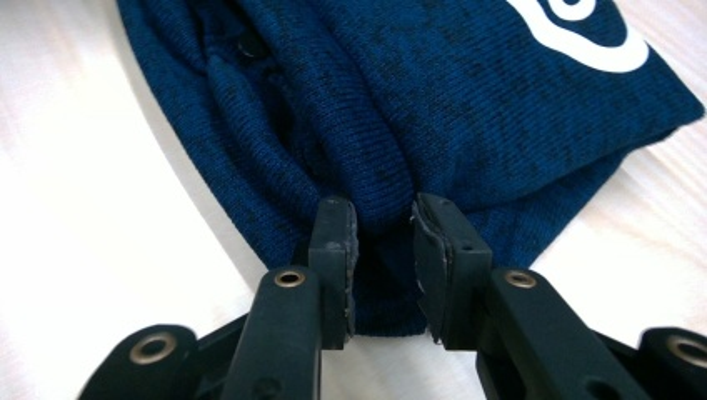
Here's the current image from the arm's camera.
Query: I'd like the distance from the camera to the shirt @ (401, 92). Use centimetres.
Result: about 11.9 centimetres
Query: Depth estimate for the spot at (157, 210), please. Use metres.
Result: about 0.122 metres
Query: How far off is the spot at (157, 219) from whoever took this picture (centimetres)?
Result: about 12.1 centimetres
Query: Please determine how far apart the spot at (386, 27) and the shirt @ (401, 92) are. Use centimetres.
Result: about 2.7 centimetres
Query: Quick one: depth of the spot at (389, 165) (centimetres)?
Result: about 9.7 centimetres
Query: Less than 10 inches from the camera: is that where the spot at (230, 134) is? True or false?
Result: true
